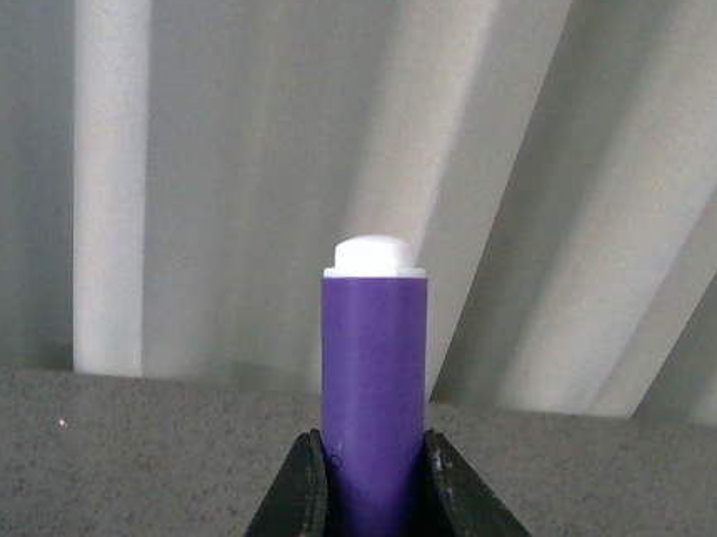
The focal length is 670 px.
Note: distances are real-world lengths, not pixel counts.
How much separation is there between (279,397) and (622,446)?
24.1 centimetres

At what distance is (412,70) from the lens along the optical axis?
36.6cm

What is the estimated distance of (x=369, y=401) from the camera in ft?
0.285

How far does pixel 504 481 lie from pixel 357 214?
0.185 metres

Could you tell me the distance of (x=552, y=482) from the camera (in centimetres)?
41.3

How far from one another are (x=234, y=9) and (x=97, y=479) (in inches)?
9.68

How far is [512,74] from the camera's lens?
0.359 metres

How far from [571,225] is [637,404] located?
16.9 cm

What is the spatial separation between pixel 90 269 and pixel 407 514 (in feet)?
1.076

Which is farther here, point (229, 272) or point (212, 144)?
point (229, 272)

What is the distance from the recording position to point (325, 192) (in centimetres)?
42.1

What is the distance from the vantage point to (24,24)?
12.96 inches

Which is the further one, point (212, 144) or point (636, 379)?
point (636, 379)

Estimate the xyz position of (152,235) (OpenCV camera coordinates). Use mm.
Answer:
(-113, -18, 358)

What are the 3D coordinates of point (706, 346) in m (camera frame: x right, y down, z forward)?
(0.261, 0.059, 0.518)

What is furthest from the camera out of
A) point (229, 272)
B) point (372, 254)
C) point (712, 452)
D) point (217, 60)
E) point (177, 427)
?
point (712, 452)

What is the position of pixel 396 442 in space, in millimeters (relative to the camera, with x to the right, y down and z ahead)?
(5, 23, 87)

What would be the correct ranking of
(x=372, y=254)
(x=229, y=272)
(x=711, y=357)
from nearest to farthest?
(x=372, y=254)
(x=229, y=272)
(x=711, y=357)

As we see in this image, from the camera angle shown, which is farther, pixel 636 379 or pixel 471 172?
pixel 636 379

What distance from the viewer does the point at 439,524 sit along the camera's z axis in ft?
0.257

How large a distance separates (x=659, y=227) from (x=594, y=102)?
0.271ft

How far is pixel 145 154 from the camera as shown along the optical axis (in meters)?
0.333

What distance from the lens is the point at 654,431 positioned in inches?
19.43
